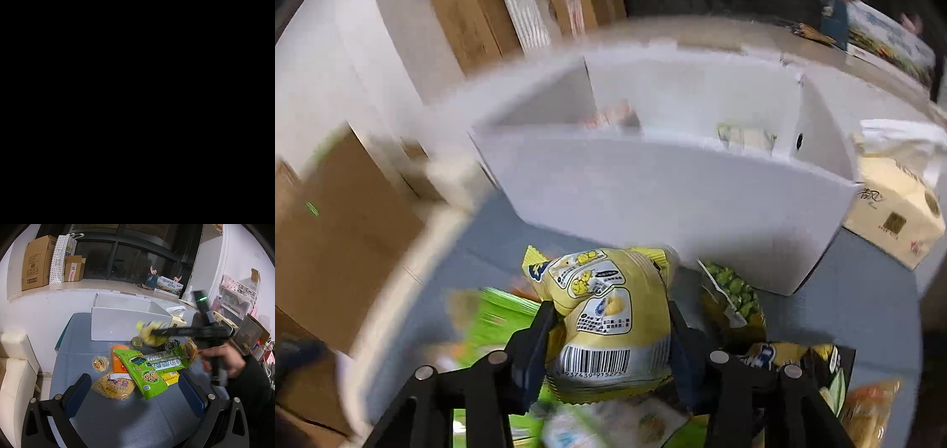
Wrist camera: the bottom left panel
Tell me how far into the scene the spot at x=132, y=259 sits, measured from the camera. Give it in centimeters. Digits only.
80.9
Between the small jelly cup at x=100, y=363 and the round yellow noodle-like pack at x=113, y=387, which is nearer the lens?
round yellow noodle-like pack
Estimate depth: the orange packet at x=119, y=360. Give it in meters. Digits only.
0.269
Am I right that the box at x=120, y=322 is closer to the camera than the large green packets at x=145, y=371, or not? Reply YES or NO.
NO.
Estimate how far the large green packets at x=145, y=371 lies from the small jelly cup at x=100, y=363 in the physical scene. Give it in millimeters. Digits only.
113
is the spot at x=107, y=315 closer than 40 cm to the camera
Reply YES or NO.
YES.
